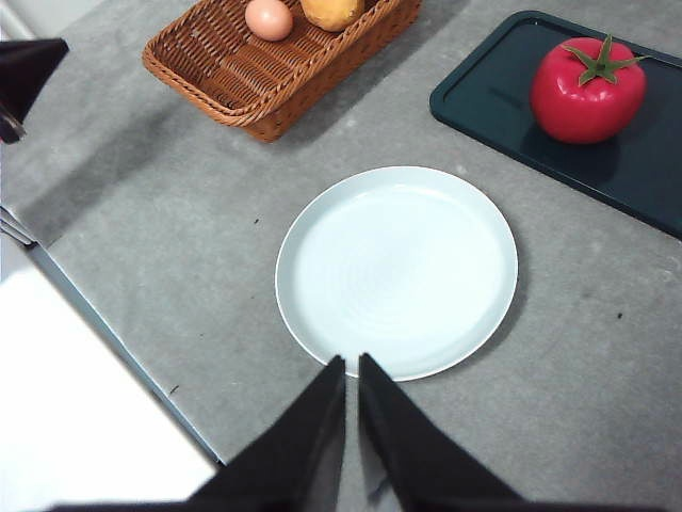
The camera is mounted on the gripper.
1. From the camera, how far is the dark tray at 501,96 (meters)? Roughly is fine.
0.44 m
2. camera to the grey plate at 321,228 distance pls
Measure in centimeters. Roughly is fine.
41 cm
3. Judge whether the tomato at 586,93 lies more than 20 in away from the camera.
no
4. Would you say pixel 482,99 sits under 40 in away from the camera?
yes
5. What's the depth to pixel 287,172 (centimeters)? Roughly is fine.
46 cm
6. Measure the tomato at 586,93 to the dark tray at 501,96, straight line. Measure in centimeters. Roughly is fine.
10 cm
